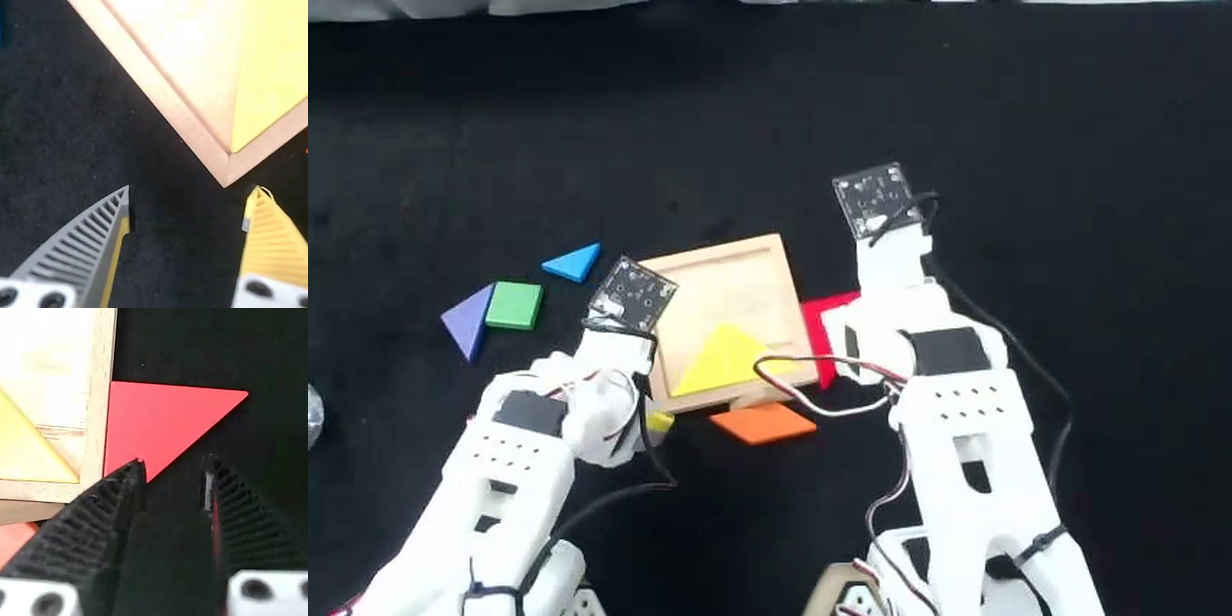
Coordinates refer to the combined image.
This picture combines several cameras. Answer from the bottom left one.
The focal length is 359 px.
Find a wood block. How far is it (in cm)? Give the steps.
Location: (6, 511)
Edge pixels: (13, 524), (14, 501)
Size in pixels = √((14 − 13)² + (524 − 501)²) = 23 px
True size ≈ 1.1 cm
Depth = focal length × true size / size in pixels = 359 × 1.1 / 23 = 17.2 cm
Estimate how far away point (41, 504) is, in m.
0.173
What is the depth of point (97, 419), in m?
0.177
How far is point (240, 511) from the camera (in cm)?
10.5
